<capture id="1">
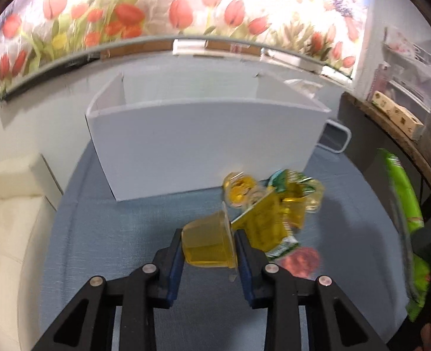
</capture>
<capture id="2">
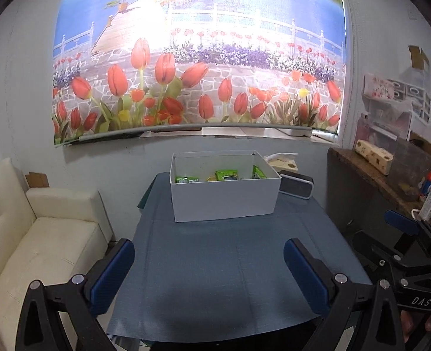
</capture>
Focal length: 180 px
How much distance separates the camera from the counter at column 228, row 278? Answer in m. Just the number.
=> 0.325
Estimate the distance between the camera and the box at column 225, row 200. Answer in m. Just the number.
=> 0.460
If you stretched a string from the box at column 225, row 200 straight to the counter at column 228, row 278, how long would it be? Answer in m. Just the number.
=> 0.198
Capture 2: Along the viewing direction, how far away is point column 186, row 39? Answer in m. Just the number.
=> 0.544
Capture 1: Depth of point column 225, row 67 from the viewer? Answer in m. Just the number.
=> 0.317
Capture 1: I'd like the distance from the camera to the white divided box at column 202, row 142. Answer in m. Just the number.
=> 0.184
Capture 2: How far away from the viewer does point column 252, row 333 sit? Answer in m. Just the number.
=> 0.218
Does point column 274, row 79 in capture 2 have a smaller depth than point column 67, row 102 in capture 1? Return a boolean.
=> False
